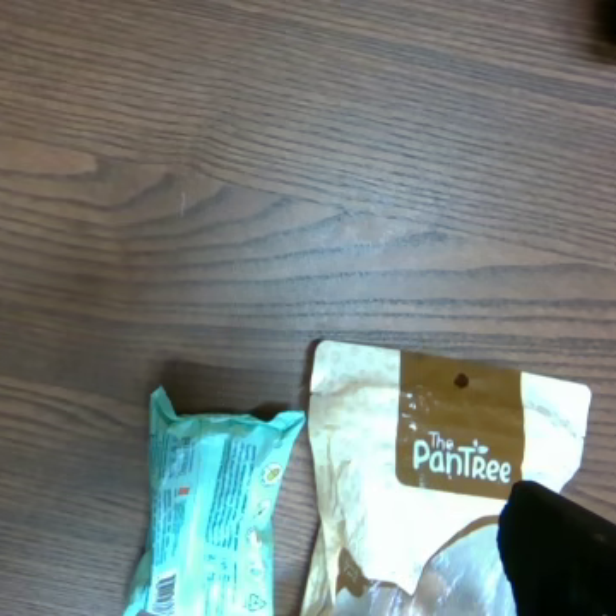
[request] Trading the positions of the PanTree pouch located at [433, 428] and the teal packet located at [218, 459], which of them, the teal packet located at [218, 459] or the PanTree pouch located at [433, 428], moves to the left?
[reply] the PanTree pouch
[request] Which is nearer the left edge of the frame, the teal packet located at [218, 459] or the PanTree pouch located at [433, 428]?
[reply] the teal packet
